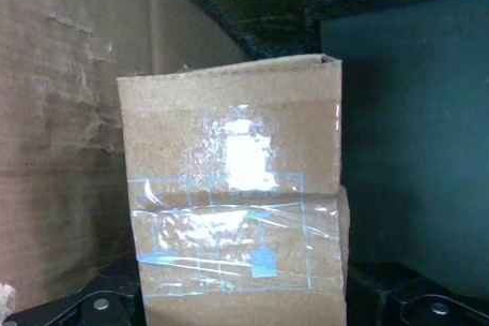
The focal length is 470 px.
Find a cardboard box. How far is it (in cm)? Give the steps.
Pixel: (237, 248)
Opposite edges: (138, 263), (348, 251)
Apparent span = √((348 − 138)² + (263 − 251)²) = 210 px
Physical span ≈ 5.5 cm
Distance = focal length × physical span ÷ apparent span = 470 × 5.5 ÷ 210 = 12.3 cm
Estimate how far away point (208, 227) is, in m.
0.12
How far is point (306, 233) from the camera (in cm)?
11.7
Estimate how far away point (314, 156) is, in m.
0.11
